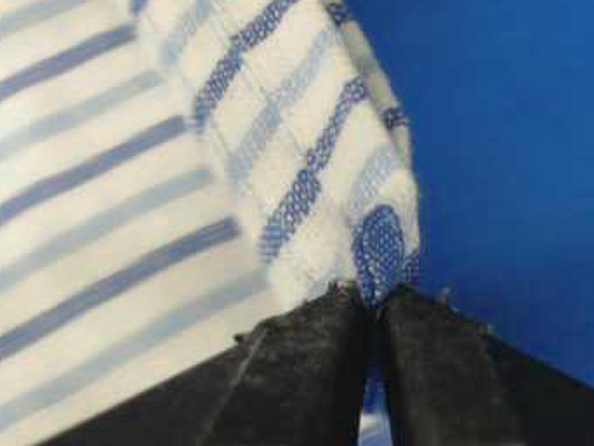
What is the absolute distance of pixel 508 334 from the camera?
222 mm

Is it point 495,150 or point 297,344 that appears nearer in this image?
point 297,344

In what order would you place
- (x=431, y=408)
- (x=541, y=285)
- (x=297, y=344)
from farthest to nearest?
(x=541, y=285) > (x=297, y=344) > (x=431, y=408)

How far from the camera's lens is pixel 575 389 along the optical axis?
0.103 meters

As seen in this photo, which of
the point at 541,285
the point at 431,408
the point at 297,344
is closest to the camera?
the point at 431,408

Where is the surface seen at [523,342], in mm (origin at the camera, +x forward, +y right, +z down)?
(221, 45, 24)

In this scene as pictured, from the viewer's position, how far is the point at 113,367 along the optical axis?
22.8 cm

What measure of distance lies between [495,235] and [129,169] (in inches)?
3.11

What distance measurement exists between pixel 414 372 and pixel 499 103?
0.142 metres

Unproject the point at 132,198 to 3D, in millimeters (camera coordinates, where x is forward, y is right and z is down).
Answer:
(241, -34, -5)

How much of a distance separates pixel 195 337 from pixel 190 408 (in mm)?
129

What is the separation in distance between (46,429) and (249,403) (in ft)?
0.439

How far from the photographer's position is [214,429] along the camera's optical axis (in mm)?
94

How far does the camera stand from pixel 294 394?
10.4 cm

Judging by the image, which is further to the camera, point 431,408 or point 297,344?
point 297,344

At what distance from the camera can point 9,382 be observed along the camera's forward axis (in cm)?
22.9

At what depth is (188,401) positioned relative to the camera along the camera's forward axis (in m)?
0.102

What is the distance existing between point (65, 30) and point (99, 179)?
0.131 ft

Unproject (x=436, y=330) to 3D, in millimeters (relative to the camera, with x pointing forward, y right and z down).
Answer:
(130, 16, 12)

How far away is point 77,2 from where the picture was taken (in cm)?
26.4

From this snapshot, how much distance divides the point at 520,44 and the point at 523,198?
38 mm

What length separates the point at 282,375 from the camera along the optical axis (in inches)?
4.37
